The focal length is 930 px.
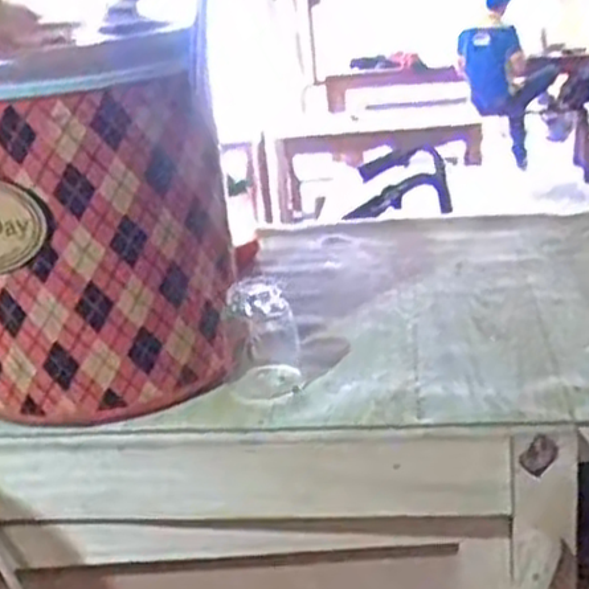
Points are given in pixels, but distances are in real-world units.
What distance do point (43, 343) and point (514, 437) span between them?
39.7 cm

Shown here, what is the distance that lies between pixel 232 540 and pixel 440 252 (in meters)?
0.477

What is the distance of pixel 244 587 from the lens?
0.869 m

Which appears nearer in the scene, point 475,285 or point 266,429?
point 266,429

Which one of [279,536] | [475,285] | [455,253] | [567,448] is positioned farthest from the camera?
[455,253]

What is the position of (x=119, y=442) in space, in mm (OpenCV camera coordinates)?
(-147, 125, 790)

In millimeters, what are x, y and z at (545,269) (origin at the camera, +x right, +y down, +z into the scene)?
(290, -29, 1072)

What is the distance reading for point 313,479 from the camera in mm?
775

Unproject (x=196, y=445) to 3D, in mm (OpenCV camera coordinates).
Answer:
(-82, 126, 782)

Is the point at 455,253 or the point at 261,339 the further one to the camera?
the point at 455,253

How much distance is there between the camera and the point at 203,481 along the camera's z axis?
79.4cm

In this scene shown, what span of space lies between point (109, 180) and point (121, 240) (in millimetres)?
52

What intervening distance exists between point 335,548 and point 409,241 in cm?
48.6

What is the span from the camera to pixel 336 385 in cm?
85.2

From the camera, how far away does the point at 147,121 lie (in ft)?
2.416

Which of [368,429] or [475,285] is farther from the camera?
[475,285]

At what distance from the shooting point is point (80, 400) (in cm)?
81.0

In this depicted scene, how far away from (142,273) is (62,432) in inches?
6.15

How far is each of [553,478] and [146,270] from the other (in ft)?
1.244

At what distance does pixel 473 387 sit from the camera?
82.8 cm

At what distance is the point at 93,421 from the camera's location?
2.690ft

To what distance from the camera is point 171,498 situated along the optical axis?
0.810 m

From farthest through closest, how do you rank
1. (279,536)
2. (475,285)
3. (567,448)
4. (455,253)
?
(455,253)
(475,285)
(279,536)
(567,448)
